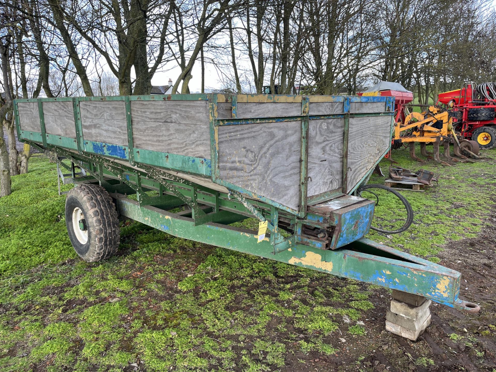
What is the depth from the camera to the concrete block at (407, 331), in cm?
279.5
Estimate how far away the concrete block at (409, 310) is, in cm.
274.6
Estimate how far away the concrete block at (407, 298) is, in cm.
269.9
